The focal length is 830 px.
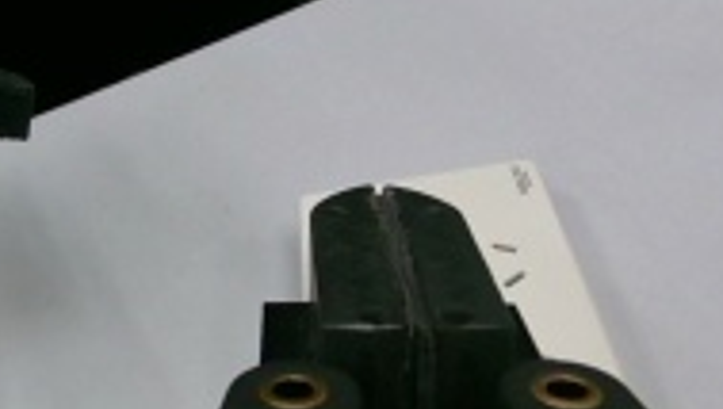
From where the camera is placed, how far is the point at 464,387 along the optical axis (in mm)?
77

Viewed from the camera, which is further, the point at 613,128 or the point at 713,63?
the point at 713,63

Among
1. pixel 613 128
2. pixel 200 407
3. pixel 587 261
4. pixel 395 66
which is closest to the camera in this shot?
pixel 200 407

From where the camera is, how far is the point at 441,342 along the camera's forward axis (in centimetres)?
7.6

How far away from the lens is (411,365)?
0.078 metres

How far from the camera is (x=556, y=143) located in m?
0.343

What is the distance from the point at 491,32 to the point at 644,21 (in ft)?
0.231

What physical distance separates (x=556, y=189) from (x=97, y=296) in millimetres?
180

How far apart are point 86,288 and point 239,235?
6.3 centimetres

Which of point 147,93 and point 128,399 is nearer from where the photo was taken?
point 128,399

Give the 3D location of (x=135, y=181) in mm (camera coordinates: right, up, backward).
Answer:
(-100, 10, -361)

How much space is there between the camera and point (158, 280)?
31.4 centimetres

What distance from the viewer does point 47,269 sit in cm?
32.6

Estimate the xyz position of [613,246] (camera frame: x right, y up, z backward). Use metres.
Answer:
(0.088, -0.015, -0.297)

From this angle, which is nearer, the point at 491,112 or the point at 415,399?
the point at 415,399

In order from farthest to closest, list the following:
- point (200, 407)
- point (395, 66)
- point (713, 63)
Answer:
point (395, 66) → point (713, 63) → point (200, 407)

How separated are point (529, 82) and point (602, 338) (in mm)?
167

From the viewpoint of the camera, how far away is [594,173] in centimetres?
32.6

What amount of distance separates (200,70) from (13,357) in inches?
7.25

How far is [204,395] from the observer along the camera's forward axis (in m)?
0.271

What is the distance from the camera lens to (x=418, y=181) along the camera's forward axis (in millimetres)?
301

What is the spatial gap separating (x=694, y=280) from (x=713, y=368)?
1.39 inches

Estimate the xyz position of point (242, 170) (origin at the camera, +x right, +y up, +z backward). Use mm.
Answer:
(-52, 15, -357)
